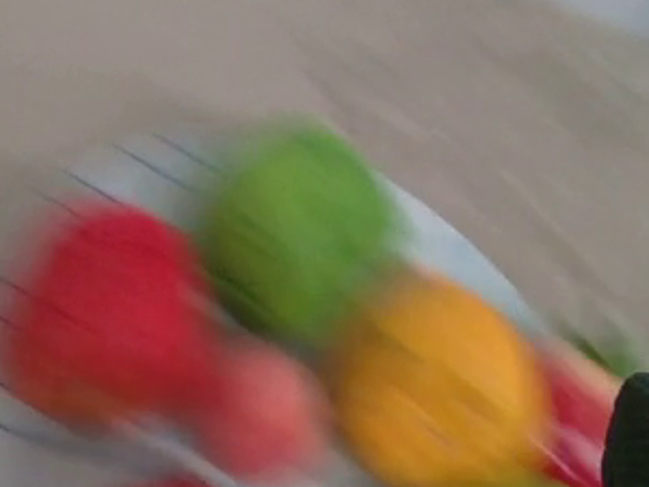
pixel (528, 189) → the blurred fruits at (299, 232) length ... 220 mm.
more remote of the blurred fruits at (299, 232) and pixel (98, 61) ... Pixel (98, 61).
pixel (342, 46) depth ... 444 mm.
